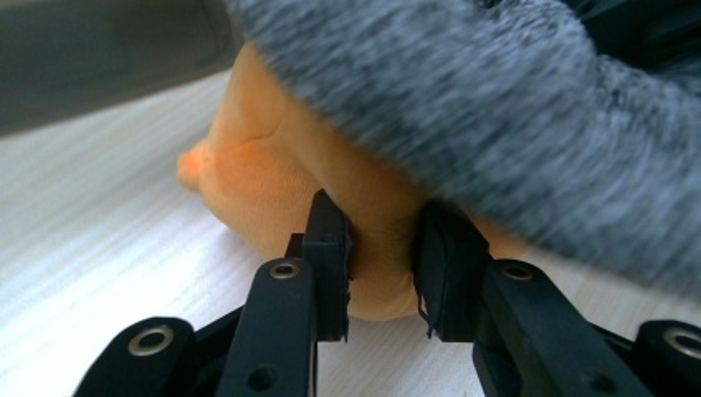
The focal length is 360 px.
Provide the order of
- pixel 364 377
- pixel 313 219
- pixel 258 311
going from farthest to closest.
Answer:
1. pixel 364 377
2. pixel 313 219
3. pixel 258 311

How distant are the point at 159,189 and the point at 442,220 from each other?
0.152 m

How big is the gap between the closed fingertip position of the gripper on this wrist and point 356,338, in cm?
6.1

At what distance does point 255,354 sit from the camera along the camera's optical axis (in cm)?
5.2

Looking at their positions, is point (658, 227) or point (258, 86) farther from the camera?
point (258, 86)

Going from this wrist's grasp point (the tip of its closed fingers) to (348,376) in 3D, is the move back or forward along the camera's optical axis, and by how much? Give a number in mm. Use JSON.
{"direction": "forward", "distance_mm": 27}

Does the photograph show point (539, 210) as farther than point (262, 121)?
No

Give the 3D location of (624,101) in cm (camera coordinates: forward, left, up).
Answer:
(7.3, -5.6, 2.0)

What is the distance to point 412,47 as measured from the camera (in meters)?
0.071

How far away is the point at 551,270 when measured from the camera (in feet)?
0.544

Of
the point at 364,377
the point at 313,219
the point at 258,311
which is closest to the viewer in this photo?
the point at 258,311

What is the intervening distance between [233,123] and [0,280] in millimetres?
141

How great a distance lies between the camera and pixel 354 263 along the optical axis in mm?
96

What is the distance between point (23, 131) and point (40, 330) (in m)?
0.116

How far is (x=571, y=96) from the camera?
0.068m

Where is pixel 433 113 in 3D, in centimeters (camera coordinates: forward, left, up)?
(7.2, -1.7, 1.7)

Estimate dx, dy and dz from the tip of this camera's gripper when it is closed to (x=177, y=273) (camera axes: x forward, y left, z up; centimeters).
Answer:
(4.5, 8.6, -2.6)

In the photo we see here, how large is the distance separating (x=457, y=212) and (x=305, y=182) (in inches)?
1.61

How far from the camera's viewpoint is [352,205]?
0.089 meters

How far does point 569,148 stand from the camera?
70 millimetres

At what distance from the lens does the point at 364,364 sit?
14.3 cm

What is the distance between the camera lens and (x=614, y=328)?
15.3cm

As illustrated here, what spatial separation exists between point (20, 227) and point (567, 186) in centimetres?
22.1

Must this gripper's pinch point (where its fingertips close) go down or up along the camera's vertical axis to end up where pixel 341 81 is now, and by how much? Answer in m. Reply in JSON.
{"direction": "up", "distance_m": 0.031}

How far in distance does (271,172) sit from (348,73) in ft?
0.138

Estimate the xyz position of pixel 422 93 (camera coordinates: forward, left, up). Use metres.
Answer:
(0.071, -0.014, 0.021)
